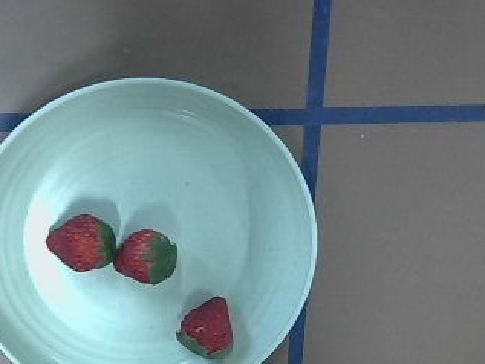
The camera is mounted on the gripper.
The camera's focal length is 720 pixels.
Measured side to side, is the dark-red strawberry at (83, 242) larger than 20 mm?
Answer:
Yes.
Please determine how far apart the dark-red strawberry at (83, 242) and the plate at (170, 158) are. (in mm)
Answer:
69
